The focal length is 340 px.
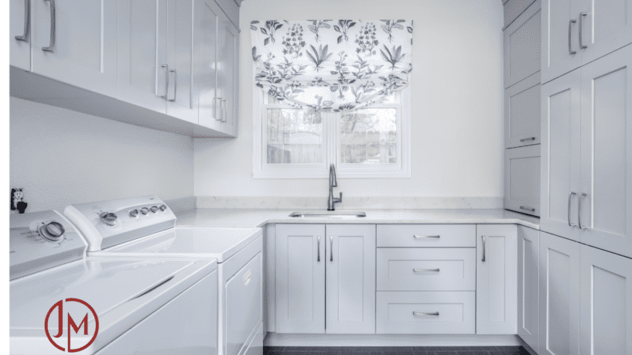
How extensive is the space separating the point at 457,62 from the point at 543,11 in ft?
3.04

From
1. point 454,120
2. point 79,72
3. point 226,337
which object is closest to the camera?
point 79,72

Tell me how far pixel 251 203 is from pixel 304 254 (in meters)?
0.83

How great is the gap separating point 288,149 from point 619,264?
7.30 feet

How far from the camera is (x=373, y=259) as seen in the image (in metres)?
2.19

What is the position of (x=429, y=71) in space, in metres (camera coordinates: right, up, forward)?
(0.93, 0.87, 2.74)

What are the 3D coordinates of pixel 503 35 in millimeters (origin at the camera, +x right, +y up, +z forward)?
(1510, 1146, 2651)

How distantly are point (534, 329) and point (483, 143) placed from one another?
1.41 meters

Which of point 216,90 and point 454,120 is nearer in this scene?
point 216,90

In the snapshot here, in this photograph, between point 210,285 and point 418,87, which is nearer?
point 210,285

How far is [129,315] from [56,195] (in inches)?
41.0

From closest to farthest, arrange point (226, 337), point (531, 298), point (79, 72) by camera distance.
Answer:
point (79, 72)
point (226, 337)
point (531, 298)

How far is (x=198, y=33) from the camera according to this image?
2037 mm

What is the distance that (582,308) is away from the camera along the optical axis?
148 cm

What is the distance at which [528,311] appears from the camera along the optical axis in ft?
6.49

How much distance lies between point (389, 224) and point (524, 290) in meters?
0.92

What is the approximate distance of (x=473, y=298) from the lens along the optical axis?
7.01 feet

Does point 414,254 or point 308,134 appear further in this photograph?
point 308,134

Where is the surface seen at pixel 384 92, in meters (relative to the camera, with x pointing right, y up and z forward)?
(0.55, 0.68, 2.70)

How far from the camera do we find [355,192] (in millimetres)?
2798

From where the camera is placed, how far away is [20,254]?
104 cm

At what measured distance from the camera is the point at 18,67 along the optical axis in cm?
93

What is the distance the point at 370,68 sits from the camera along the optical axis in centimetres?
270
